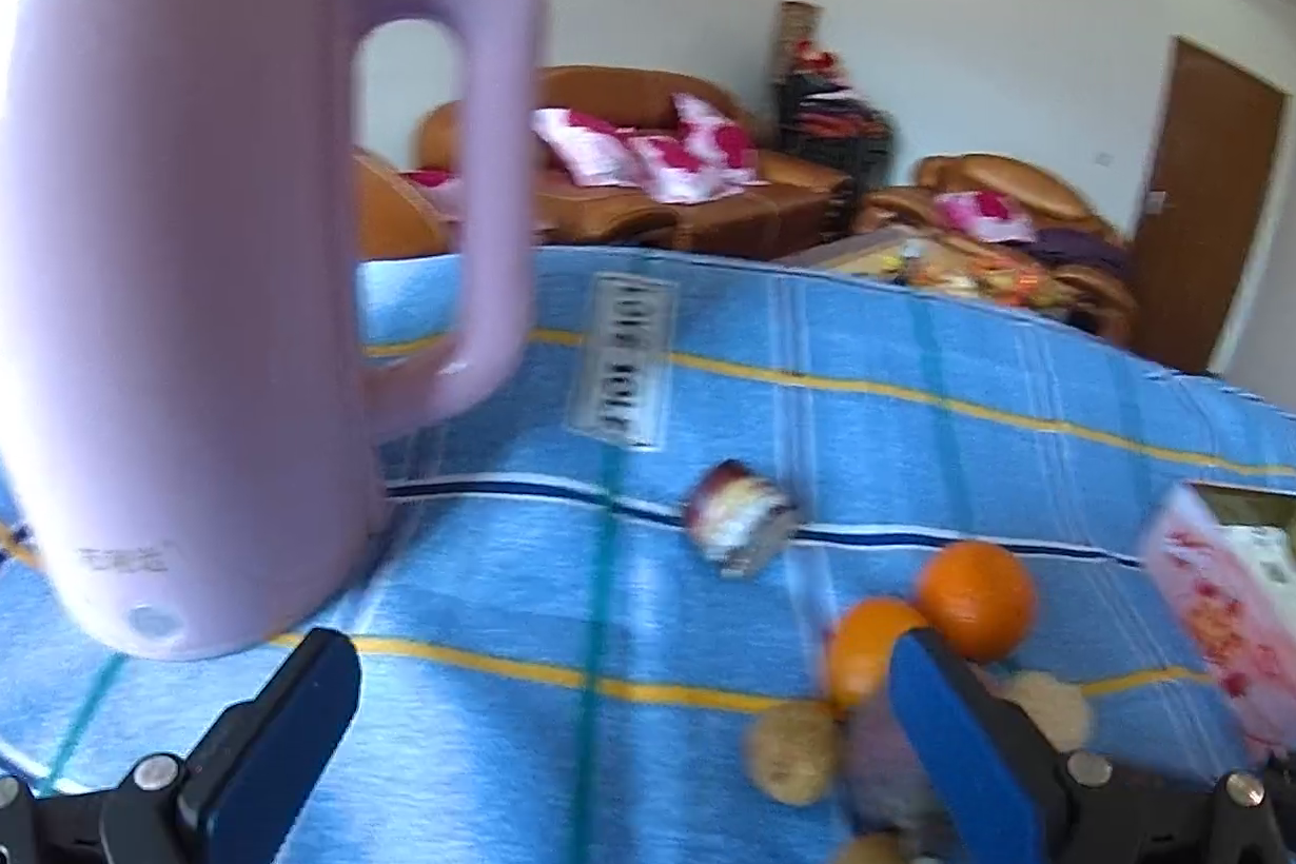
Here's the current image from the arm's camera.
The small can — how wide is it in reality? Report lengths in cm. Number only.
3.9
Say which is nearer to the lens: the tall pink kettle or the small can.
tall pink kettle
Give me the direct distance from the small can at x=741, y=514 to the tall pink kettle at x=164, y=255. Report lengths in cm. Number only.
18.5
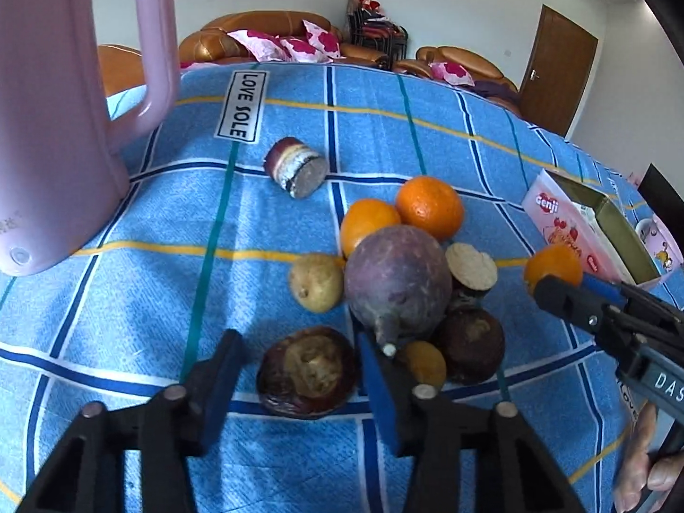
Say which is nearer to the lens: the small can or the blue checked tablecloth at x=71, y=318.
blue checked tablecloth
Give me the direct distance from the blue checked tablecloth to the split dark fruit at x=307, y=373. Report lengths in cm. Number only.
12.8
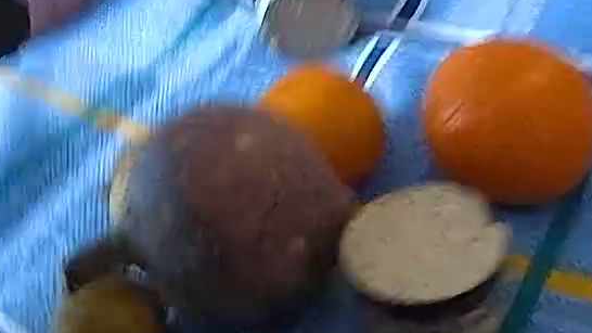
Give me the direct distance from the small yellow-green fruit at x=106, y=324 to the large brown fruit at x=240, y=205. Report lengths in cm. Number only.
3.7
